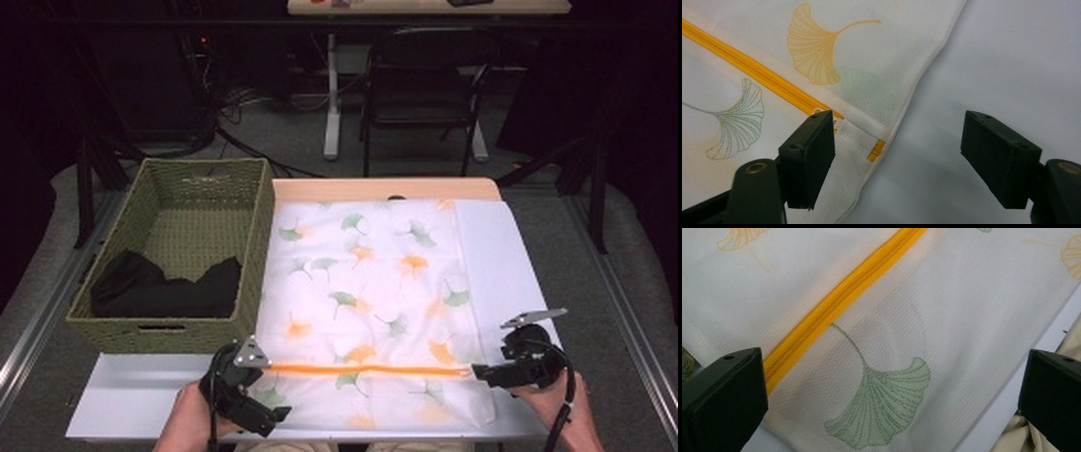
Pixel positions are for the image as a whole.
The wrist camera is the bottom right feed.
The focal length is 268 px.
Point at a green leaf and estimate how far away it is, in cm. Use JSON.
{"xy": [878, 399], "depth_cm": 13.6}
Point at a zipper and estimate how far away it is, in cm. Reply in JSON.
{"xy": [852, 284], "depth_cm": 14.4}
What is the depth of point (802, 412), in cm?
13.0
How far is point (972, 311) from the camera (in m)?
0.149
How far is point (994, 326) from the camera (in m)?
0.148
